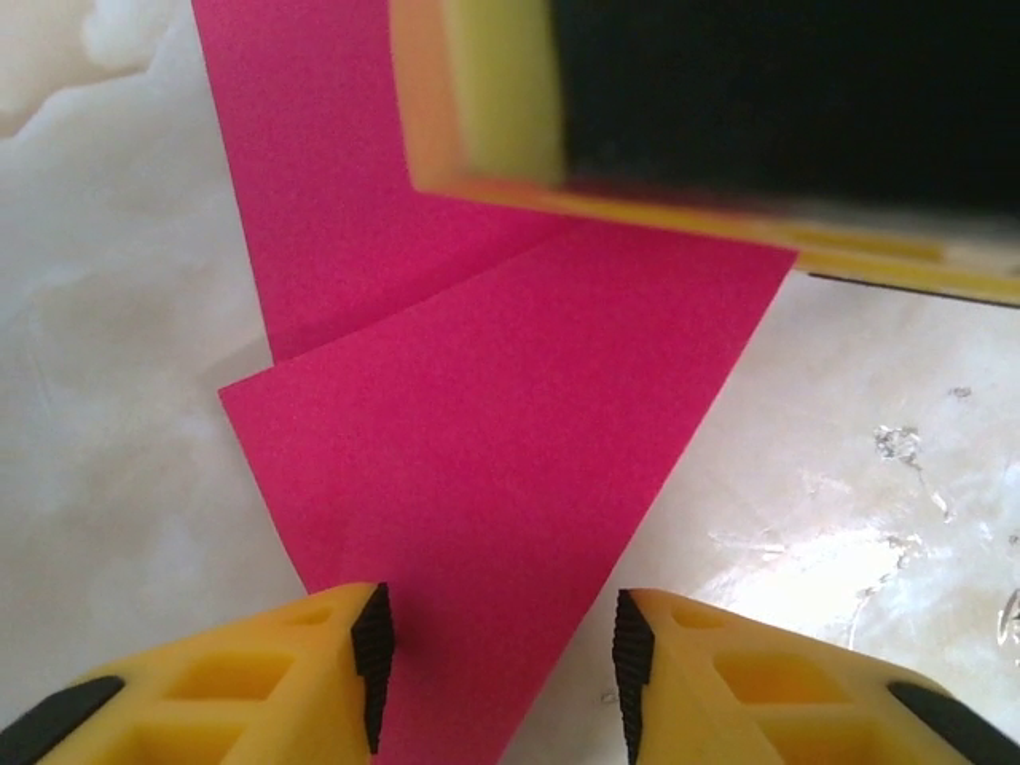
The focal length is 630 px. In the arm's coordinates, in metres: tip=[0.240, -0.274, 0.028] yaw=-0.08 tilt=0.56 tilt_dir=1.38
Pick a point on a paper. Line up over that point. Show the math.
Paper: pixel (469, 453)
Where the gripper would land: (499, 597)
Error right in the image ≈ -0.006 m
Error up in the image ≈ 0.024 m
Image right, in the arm's axes = (cos(yaw), sin(yaw)) = (cos(-0.08), sin(-0.08)) = (0.997, -0.080)
Image up, in the arm's axes = (-sin(yaw), cos(yaw)) = (0.080, 0.997)
Move = error right × image right + error up × image up = -0.006 × (0.997, -0.080) + 0.024 × (0.080, 0.997) = (-0.004, 0.024) m
Goal = tip + move = (0.240, -0.274) + (-0.004, 0.024) = (0.236, -0.250) m
Length of the move = √((-0.004)² + 0.024²) = 0.024 m
Lined up before the move (within 0.02 m)? 0.024 ≥ 0.02, so no
